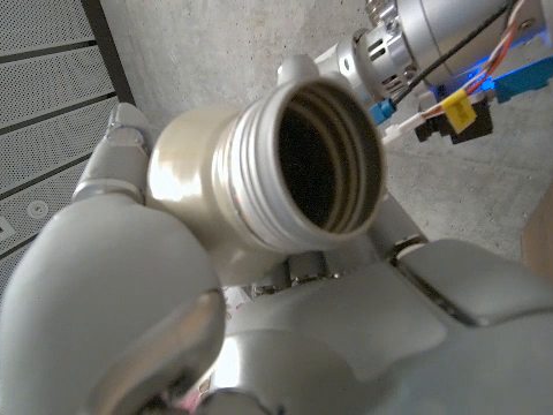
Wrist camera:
Let me check the distance from the point at (45, 106) to the point at (97, 91). Give it in cm.
22.3 cm

What's the camera depth reading for the point at (221, 32)? Give it in cm.
84.1 cm

How far back from the lens is the point at (530, 224)? Give it in cm.
65.9 cm

